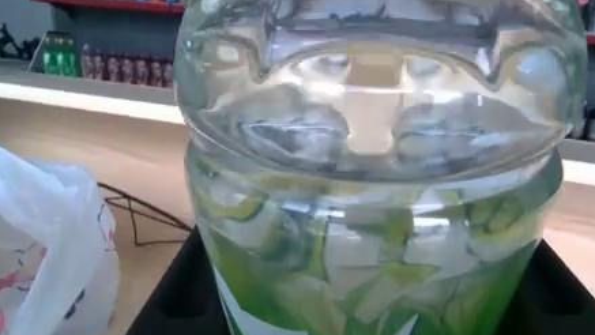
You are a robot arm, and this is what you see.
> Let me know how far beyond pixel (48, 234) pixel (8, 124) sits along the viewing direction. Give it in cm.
27.1 centimeters
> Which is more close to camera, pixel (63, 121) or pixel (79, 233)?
Pixel (79, 233)
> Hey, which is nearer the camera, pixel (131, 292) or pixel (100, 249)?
Pixel (100, 249)
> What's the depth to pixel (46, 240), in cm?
41.7 centimeters
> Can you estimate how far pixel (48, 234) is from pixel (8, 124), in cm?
35.8 centimeters
